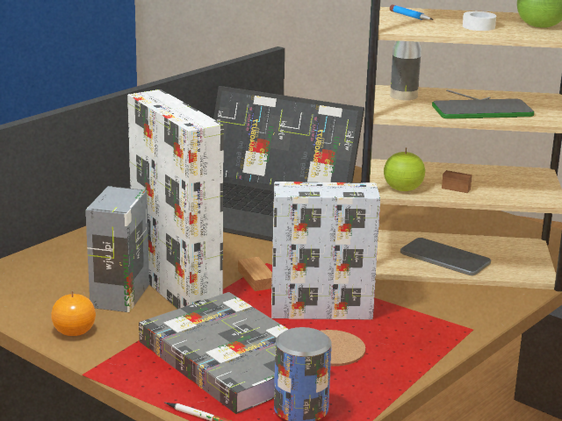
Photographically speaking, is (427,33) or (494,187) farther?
(494,187)

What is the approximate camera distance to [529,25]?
183.6 centimetres

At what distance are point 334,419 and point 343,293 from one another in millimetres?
285

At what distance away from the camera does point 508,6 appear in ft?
13.371

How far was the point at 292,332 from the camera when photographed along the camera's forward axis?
1.529 meters

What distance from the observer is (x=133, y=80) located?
3.903 metres

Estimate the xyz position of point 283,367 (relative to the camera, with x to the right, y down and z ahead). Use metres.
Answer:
(0.003, 0.206, 1.500)

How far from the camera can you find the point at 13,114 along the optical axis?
355.2 centimetres

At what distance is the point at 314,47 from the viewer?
437.1 cm

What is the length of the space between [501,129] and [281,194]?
14.68 inches

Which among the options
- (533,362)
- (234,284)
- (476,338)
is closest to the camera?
(476,338)

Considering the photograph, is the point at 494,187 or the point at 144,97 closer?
the point at 144,97

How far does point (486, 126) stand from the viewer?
1.810 m

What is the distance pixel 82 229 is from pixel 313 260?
0.530 metres

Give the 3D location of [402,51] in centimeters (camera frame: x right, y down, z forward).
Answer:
(19.9, -26.1, 188.0)

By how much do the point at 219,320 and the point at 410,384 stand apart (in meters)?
0.300

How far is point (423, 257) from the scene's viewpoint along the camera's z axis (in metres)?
1.973
